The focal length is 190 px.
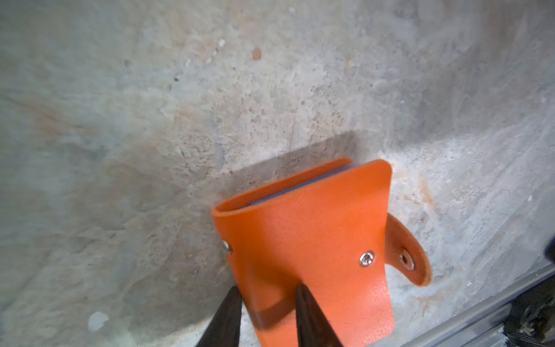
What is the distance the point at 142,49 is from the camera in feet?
0.20

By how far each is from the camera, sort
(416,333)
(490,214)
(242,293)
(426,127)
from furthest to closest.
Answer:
1. (416,333)
2. (490,214)
3. (426,127)
4. (242,293)

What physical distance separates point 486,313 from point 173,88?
1.086 feet

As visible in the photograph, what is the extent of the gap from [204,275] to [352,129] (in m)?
0.09

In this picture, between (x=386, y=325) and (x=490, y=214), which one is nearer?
(x=386, y=325)

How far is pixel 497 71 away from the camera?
11.0cm

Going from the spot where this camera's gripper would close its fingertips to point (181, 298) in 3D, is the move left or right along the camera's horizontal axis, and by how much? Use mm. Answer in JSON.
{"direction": "left", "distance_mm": 39}

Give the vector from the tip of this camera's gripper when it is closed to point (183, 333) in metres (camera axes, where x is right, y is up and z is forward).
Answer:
(-0.040, -0.017, 0.001)

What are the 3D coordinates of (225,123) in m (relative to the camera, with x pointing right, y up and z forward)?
(-0.016, 0.022, 0.074)

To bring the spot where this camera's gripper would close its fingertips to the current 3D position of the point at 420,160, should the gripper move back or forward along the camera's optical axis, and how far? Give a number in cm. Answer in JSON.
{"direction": "forward", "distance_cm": 1.8}

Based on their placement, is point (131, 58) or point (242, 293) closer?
point (131, 58)

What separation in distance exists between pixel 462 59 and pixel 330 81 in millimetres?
78

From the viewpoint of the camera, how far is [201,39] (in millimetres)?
64

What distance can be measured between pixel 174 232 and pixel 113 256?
2.3cm

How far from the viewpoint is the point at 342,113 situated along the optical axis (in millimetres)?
88

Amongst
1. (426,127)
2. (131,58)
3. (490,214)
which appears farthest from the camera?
(490,214)

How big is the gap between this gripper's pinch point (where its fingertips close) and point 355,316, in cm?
5.3

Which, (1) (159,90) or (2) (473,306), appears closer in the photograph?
(1) (159,90)

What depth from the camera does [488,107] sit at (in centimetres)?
11.6

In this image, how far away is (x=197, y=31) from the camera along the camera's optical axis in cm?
6.3

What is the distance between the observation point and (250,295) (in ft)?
0.27

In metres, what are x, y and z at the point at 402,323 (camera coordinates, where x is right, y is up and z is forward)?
(0.112, -0.107, 0.160)

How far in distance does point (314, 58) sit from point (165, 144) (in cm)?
6.5

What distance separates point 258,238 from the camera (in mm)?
74

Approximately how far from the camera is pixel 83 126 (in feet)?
0.20

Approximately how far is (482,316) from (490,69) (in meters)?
0.23

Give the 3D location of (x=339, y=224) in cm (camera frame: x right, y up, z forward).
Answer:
(3.1, -1.6, 8.4)
